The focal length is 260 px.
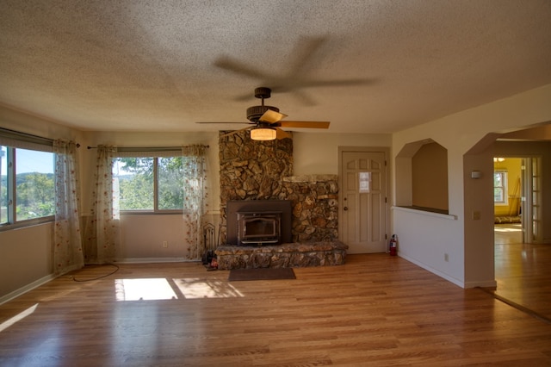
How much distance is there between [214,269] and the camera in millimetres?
4484

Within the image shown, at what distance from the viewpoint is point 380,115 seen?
393 centimetres

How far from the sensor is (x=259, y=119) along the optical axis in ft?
8.36

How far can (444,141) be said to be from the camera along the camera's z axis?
13.3 feet

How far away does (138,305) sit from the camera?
10.5 ft

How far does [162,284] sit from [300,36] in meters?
3.72

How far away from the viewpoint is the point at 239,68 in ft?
7.33

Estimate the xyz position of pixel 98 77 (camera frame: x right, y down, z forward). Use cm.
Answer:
(-162, -98, 242)

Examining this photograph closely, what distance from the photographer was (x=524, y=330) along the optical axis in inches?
103

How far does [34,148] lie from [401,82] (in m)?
4.91

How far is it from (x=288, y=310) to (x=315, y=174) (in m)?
2.84

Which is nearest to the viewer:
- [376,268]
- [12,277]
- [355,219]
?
[12,277]

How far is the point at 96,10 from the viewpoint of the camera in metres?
1.48

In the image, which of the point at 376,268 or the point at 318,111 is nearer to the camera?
the point at 318,111

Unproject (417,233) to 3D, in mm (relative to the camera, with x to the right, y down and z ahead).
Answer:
(2542, 889, 4742)

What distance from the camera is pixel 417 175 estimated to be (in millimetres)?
5797

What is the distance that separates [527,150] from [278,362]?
727 cm

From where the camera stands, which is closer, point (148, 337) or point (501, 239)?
point (148, 337)

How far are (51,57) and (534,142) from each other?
8.62 metres

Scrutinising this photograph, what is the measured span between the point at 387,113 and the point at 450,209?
1717mm

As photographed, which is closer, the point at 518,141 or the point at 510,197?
the point at 518,141

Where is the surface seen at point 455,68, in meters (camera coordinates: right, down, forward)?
(1.53, -0.98, 2.25)

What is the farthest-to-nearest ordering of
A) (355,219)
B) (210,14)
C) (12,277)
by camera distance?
(355,219) → (12,277) → (210,14)
